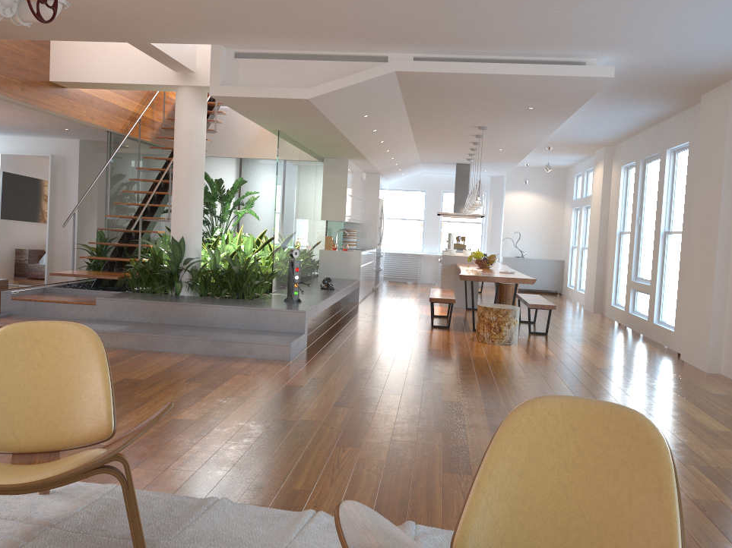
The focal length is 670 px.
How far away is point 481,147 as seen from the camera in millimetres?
10357

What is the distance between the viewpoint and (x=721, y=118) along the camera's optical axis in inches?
246

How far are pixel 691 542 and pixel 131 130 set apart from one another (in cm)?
841

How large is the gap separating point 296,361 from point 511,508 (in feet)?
13.7

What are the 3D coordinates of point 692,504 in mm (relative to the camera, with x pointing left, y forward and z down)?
(-1490, 3069, 1052)

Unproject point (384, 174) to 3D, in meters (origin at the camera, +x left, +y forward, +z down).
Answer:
(-0.36, 13.23, -1.97)

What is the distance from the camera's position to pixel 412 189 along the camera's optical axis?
1559 cm

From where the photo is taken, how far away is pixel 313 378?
17.2 ft

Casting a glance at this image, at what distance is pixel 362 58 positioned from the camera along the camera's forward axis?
5883 mm

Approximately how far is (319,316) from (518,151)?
426cm

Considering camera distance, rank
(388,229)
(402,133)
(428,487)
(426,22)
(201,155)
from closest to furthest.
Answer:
(428,487), (426,22), (201,155), (402,133), (388,229)

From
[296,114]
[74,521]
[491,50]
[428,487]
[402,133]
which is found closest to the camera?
[74,521]

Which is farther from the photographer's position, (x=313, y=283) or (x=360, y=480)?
(x=313, y=283)

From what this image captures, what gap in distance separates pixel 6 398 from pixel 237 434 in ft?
4.69

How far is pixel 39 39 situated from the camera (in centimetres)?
598

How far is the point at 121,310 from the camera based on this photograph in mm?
6615

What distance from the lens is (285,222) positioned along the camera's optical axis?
8.34 meters

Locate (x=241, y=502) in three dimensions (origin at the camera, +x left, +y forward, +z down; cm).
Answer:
(52, 285, 96)

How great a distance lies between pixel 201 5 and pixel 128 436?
3.50 m

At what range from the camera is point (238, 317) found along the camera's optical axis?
21.3 feet

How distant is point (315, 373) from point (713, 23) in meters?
3.84

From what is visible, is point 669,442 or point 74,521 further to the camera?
point 669,442

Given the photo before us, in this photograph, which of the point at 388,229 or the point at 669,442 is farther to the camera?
the point at 388,229
